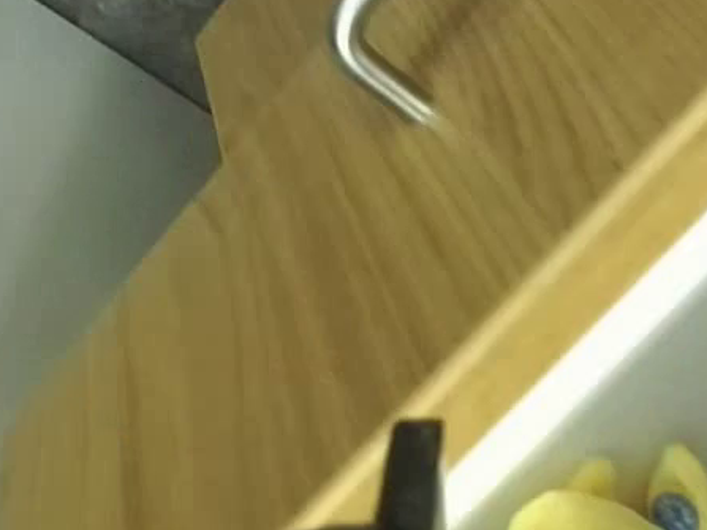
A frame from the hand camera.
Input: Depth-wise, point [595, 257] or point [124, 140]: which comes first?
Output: Pretty sure it's point [595, 257].
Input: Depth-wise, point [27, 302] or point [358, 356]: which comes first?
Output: Pretty sure it's point [358, 356].
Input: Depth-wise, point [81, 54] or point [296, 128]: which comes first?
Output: Pretty sure it's point [296, 128].
